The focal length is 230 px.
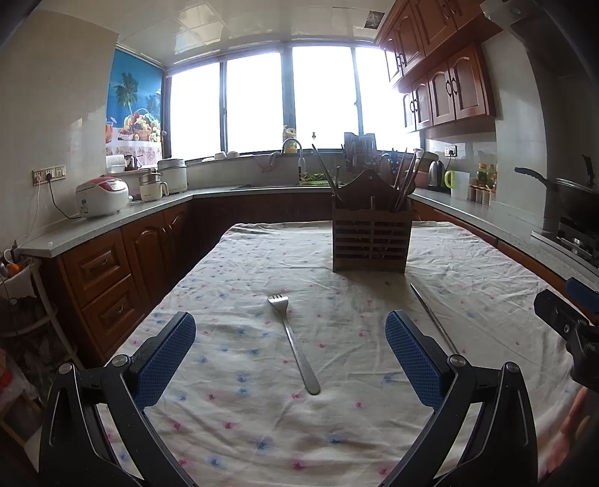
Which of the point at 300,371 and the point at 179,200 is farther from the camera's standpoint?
the point at 179,200

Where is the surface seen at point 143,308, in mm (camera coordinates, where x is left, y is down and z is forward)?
(754, 324, 1003)

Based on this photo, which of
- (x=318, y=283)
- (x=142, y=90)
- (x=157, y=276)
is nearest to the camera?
(x=318, y=283)

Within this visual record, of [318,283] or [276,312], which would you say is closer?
[276,312]

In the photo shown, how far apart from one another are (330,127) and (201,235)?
1.50 meters

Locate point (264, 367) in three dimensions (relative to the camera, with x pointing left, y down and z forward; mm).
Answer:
(24, 125, 213)

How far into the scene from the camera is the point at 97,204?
2.978ft

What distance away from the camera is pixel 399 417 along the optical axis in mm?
139

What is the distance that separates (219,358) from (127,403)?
0.20 m

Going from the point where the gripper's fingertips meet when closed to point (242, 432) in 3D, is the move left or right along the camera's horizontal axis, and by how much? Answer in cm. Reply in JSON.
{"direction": "left", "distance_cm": 3.6}

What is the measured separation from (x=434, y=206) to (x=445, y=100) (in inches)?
30.67

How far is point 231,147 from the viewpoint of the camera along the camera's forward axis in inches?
83.84

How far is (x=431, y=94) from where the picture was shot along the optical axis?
3.609 feet

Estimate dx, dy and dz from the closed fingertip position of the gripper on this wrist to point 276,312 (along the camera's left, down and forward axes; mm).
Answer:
(15, 56, 176)

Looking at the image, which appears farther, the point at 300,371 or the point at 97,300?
the point at 97,300

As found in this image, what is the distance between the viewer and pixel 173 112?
2.01m

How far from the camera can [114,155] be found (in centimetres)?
128.9

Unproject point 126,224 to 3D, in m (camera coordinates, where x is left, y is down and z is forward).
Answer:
(0.763, -0.103, 0.899)

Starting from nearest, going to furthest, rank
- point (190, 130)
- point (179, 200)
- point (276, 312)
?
point (276, 312)
point (179, 200)
point (190, 130)

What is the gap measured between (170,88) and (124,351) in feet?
9.02

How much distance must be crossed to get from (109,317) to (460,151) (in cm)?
238.8

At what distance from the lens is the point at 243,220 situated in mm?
1547

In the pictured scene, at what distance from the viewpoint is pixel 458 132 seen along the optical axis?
3.934 feet

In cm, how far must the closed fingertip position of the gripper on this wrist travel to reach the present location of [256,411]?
11.6

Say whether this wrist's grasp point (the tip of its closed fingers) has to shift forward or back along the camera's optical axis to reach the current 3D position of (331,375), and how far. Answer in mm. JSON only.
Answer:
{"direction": "forward", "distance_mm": 68}

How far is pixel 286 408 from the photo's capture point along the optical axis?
0.16 metres

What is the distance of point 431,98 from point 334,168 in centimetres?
100.5
